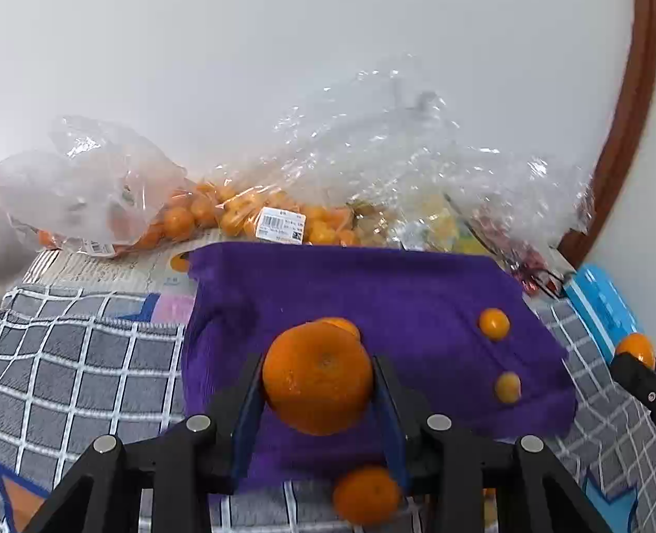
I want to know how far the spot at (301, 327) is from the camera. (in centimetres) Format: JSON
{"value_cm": 11.1}

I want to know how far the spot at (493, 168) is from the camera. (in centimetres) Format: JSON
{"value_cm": 34.2}

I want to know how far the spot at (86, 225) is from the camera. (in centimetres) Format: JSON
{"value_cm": 20.2}

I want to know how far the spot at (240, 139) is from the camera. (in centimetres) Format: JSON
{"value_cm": 37.4}

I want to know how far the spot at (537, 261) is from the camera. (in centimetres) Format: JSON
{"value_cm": 41.2}

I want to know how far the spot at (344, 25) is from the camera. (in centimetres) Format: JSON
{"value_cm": 30.9}

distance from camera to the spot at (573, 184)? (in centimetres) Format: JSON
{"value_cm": 42.0}

